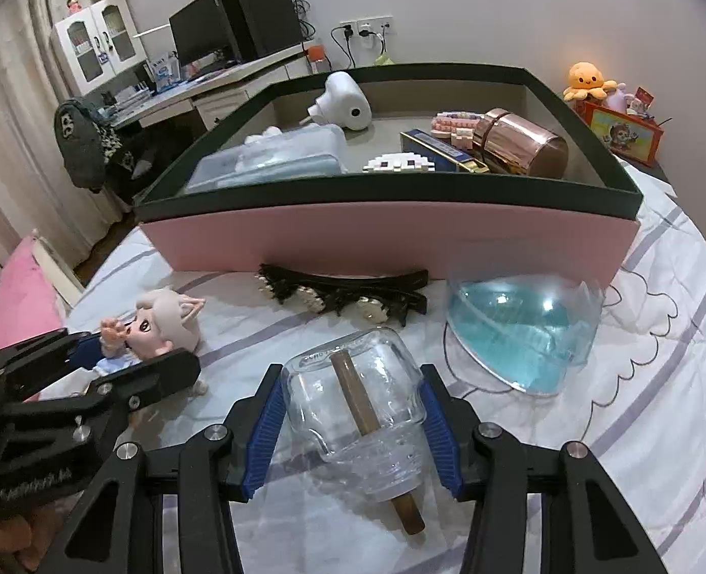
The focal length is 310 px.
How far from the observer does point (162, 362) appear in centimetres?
11.1

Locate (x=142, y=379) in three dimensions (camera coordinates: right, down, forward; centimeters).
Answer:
(-8.6, 3.7, 10.3)

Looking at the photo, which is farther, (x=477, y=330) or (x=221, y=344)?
(x=221, y=344)

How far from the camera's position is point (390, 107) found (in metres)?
0.290

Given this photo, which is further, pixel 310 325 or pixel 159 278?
pixel 159 278

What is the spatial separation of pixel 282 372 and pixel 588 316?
0.454 ft

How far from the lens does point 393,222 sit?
0.132 meters

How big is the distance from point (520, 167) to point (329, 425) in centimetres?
16.8

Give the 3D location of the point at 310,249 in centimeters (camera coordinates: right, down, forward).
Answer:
(-2.1, -1.9, 15.6)

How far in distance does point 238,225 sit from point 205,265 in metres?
0.054

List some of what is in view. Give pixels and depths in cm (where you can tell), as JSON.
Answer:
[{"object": "hair clip", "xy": [346, 291], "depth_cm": 14.8}, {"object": "pink box", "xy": [391, 246], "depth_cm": 14.3}, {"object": "glass jar", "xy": [356, 403]}, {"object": "bed", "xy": [661, 352]}]

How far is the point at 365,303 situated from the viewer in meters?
0.141

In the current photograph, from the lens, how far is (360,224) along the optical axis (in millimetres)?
136

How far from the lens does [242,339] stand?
15.1cm

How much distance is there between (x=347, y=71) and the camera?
27.0 centimetres

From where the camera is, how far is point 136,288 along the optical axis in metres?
0.196

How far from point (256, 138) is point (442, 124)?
0.134 m

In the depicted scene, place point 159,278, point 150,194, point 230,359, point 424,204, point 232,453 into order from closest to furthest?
1. point 232,453
2. point 424,204
3. point 230,359
4. point 150,194
5. point 159,278
